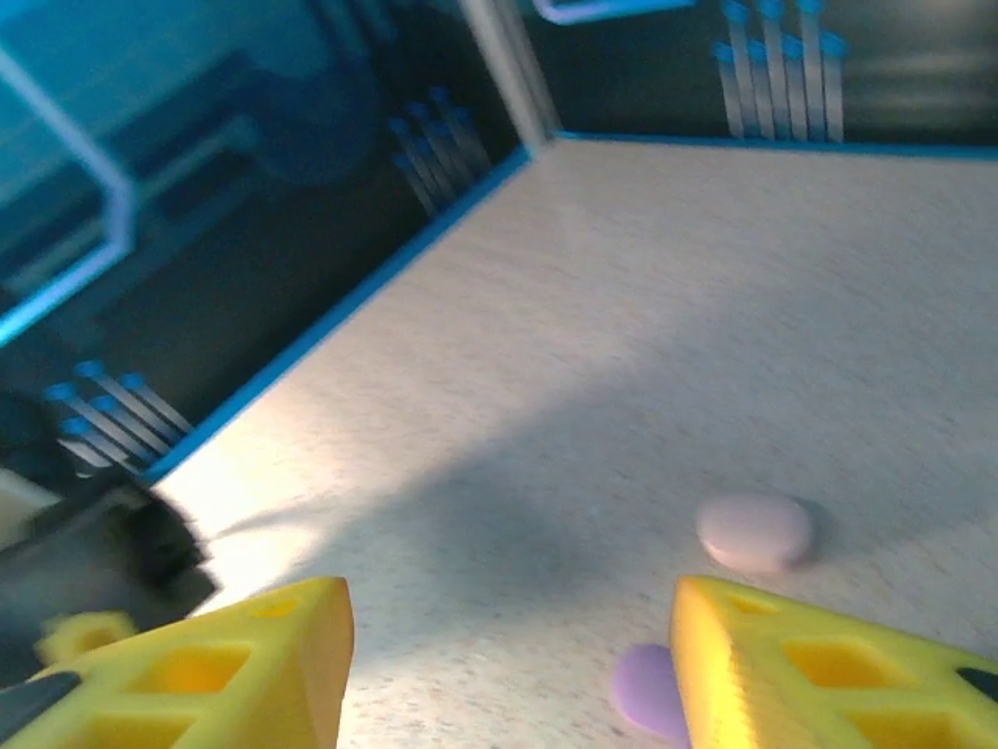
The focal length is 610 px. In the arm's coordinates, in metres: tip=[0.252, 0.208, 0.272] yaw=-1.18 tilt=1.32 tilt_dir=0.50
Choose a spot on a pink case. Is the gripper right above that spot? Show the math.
Pink case: at (757, 532)
Where the gripper would land: below the picture
Error right in the picture: about 0.047 m
Error up in the picture: about 0.145 m
Picture right, in the arm's axes = (cos(yaw), sin(yaw)) = (cos(-1.18), sin(-1.18)) = (0.381, -0.925)
Picture up, in the arm's axes = (-sin(yaw), cos(yaw)) = (0.925, 0.381)
Move = error right * picture right + error up * picture up = 0.047 * (0.381, -0.925) + 0.145 * (0.925, 0.381) = (0.152, 0.012) m
Target = tip + move = (0.252, 0.208) + (0.152, 0.012) = (0.404, 0.220) m
Distance to move = sqrt(0.152^2 + 0.012^2) = 0.152 m
Lined up (within 0.02 m)? 0.152 >= 0.02, so no
